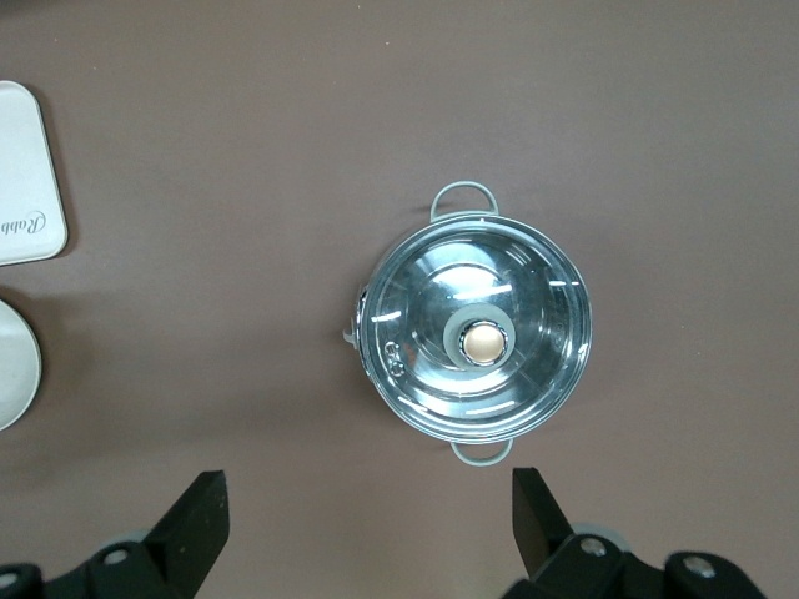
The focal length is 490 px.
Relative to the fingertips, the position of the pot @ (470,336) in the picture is higher.
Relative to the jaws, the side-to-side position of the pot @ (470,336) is 76 mm right.
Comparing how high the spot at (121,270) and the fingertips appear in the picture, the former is higher.
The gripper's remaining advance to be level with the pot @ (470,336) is 284 mm.
